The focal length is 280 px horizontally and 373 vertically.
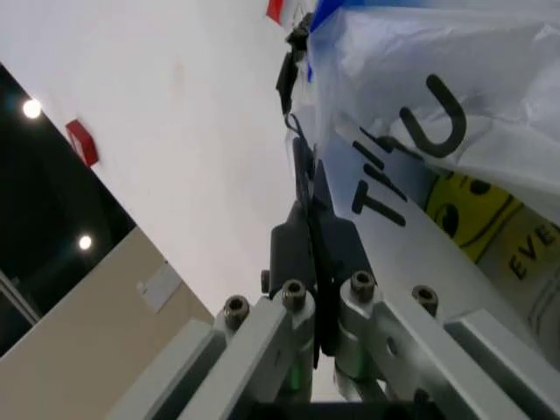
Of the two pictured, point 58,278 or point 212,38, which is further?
point 58,278

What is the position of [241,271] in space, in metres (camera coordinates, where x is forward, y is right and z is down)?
(0.681, -0.086, 0.106)

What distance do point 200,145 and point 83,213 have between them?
15.822 ft

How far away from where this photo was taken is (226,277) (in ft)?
2.442

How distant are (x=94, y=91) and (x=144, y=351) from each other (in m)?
1.753

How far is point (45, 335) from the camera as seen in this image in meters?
1.997

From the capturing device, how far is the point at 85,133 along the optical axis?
2.999 ft

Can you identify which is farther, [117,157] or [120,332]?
[120,332]

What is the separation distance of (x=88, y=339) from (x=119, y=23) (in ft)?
6.791

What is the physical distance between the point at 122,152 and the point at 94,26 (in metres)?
0.269

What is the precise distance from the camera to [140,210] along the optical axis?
3.039 ft

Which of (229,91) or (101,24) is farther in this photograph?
(101,24)

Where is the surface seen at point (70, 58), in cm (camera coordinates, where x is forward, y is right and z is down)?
(75.7, -55.6, -31.1)

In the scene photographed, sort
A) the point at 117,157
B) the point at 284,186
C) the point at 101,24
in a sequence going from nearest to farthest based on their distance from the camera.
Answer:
1. the point at 284,186
2. the point at 101,24
3. the point at 117,157

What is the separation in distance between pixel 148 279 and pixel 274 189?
2205mm

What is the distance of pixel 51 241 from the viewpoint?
13.484ft

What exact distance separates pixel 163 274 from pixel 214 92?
2.200 m

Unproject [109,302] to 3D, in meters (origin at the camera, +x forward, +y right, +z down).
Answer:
(2.199, -1.303, 0.525)

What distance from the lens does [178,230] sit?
2.633 feet

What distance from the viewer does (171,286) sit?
2385 mm

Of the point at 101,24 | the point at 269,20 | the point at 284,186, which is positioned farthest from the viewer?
the point at 101,24

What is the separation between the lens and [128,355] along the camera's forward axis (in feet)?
6.734

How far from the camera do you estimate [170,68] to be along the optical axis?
516 mm
